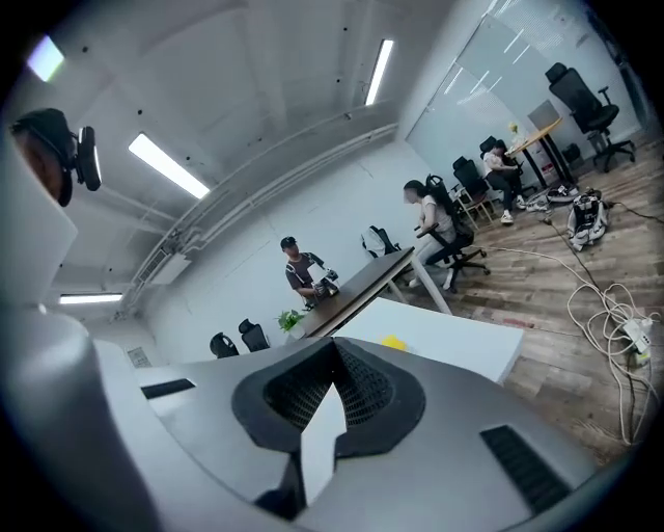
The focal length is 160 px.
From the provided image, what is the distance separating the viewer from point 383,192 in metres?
3.289

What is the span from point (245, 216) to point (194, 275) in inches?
70.52

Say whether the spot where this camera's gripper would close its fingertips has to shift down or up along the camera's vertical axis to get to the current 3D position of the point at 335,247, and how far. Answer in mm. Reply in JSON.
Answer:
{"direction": "up", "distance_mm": 278}

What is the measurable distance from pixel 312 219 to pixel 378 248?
4.688ft

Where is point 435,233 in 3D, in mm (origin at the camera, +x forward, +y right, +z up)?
(1353, 991, 249)

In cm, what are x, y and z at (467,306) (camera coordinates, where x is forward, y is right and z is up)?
(113.2, 121.5, -42.3)

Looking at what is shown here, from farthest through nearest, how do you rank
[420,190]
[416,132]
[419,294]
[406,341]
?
[416,132] → [419,294] → [420,190] → [406,341]

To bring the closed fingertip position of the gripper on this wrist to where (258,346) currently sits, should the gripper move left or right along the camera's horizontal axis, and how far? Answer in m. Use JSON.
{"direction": "left", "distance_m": 1.239}

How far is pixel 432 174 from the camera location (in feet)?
10.706

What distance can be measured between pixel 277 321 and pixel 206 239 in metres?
2.102

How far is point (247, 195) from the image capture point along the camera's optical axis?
3015 mm

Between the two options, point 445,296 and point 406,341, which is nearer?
point 406,341

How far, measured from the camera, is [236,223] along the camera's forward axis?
3.054 meters

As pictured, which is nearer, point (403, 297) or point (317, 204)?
point (403, 297)

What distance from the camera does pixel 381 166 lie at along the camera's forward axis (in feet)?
11.101

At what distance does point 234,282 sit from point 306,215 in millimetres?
2020

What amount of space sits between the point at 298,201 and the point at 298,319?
2757 millimetres

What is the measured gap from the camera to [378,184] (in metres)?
3.314

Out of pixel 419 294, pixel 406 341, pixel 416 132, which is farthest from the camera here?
pixel 416 132

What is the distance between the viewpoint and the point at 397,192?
3.294 metres

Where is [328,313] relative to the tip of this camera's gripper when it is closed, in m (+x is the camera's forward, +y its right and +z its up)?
(1.004, -0.023, -0.342)

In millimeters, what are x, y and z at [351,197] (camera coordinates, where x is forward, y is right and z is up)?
(3251, 403, 1317)

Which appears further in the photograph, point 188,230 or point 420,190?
point 188,230

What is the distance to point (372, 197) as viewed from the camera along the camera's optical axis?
326.6 centimetres

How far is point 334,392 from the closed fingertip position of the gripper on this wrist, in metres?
0.384

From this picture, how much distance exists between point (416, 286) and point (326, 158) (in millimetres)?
2891

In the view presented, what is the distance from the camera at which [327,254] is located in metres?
3.082
